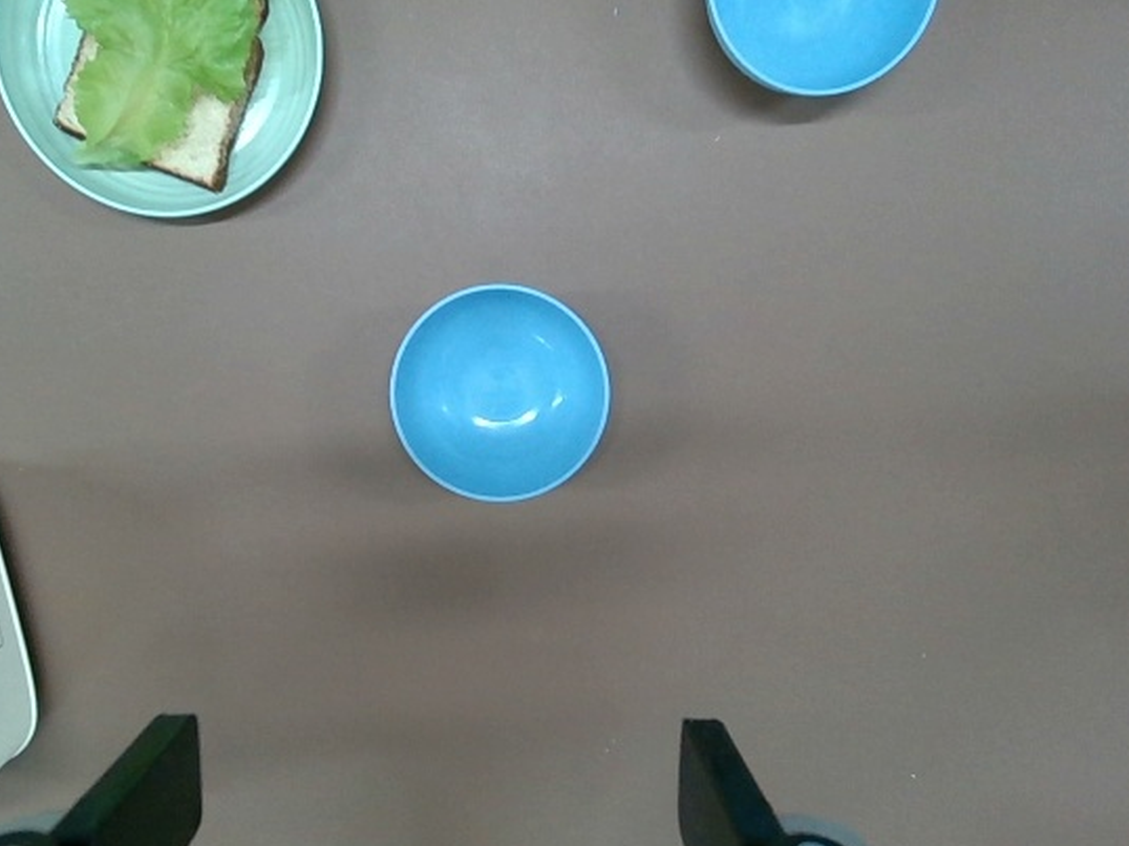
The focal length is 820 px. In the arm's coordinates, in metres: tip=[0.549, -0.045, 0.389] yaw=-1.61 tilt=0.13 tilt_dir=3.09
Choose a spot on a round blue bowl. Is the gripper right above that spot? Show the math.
Round blue bowl: at (500, 378)
Where the gripper would land: (480, 399)
Error right in the image ≈ 0.014 m
Error up in the image ≈ 0.013 m
Image right, in the arm's axes = (cos(yaw), sin(yaw)) = (cos(-1.61), sin(-1.61)) = (-0.039, -0.999)
Image up, in the arm's axes = (-sin(yaw), cos(yaw)) = (0.999, -0.039)
Move = error right · image right + error up · image up = 0.014 · (-0.039, -0.999) + 0.013 · (0.999, -0.039) = (0.012, -0.014) m
Target = tip + move = (0.549, -0.045) + (0.012, -0.014) = (0.561, -0.059) m
Distance to move = √(0.012² + (-0.014)²) = 0.018 m
Lined up (within 0.02 m)? 0.018 < 0.02, so yes
